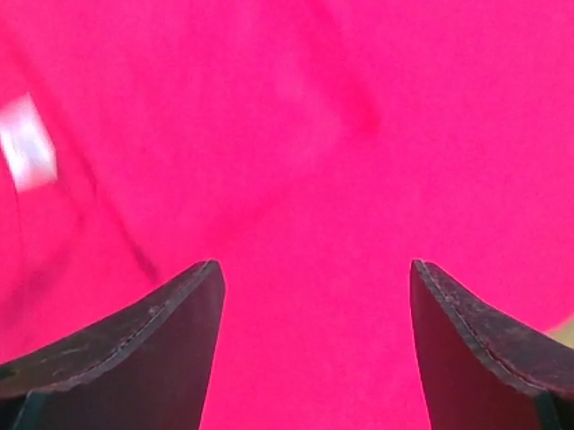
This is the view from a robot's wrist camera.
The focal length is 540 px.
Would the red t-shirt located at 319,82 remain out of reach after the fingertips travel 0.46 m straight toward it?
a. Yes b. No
b. No
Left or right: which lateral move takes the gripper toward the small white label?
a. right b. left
b. left
